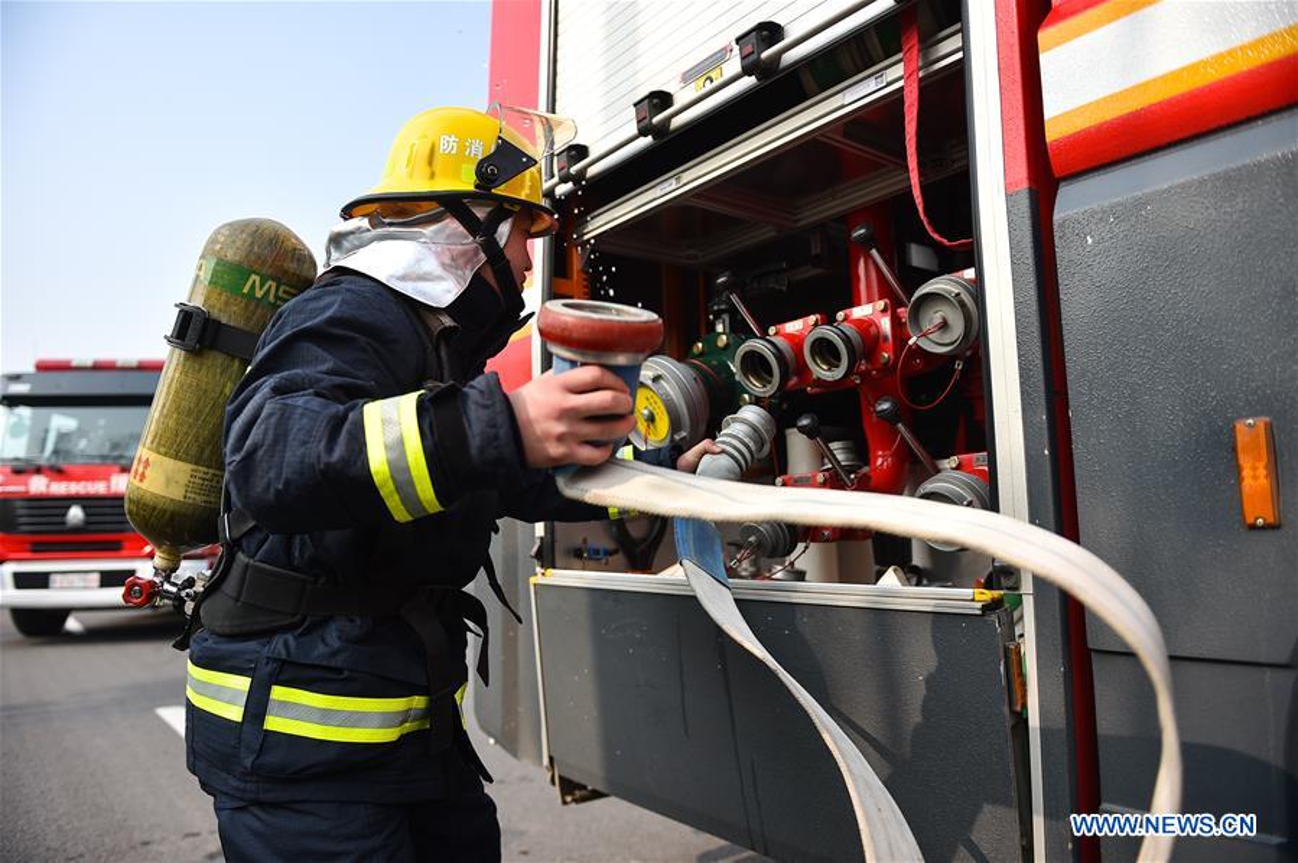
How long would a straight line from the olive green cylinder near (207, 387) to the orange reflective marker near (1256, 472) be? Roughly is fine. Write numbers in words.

One hundred forty-six centimetres.

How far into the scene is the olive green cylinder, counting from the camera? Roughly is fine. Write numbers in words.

One hundred seventy-six centimetres.

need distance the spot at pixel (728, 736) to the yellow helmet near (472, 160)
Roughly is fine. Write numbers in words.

Ninety-nine centimetres.

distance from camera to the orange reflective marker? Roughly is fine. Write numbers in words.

One hundred twenty-three centimetres.

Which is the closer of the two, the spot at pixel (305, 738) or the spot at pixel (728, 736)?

The spot at pixel (305, 738).

